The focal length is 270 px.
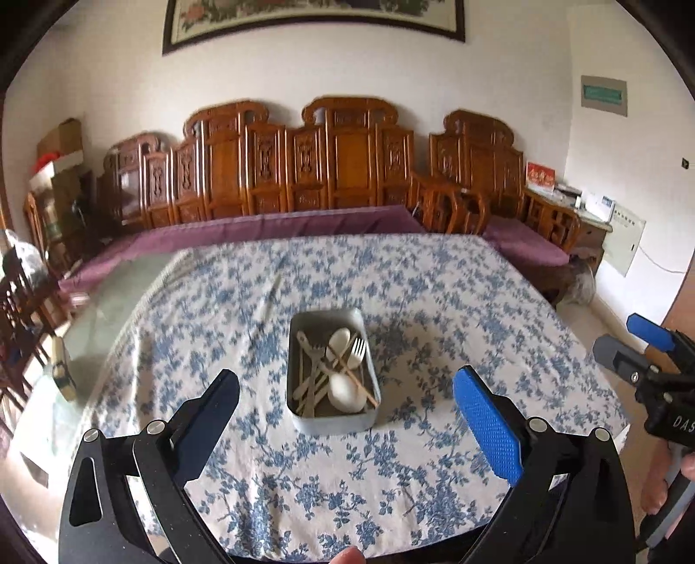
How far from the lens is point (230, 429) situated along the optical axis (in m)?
0.327

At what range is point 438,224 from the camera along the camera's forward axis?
3.596 feet

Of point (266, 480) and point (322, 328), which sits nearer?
point (266, 480)

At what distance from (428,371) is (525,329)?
27.4 centimetres

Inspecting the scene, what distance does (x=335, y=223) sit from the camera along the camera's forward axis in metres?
1.226

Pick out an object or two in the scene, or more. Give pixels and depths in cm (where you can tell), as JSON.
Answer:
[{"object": "bare glass strip", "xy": [109, 304]}, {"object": "wooden chopstick", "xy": [354, 378], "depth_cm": 37.3}, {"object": "grey metal tray", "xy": [332, 423], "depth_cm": 31.0}, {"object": "white fork", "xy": [357, 350], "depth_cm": 43.4}, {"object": "blue-flowered cloth", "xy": [435, 313], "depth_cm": 54.5}]

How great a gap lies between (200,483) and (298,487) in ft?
0.444

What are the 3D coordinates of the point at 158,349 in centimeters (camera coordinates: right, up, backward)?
(-38.4, -11.1, -43.8)

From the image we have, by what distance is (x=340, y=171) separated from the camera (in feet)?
4.369

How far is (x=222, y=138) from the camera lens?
1.179 meters

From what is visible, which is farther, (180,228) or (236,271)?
(180,228)

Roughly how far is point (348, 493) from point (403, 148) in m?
1.521

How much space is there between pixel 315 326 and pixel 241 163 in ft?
3.988

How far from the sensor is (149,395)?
1.148ft

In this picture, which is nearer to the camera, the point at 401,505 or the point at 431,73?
the point at 401,505

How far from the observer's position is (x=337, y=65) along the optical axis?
1.063 metres

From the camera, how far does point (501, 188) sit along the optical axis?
4.640 ft

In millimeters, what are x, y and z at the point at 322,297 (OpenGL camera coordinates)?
(-55, -6, -585)
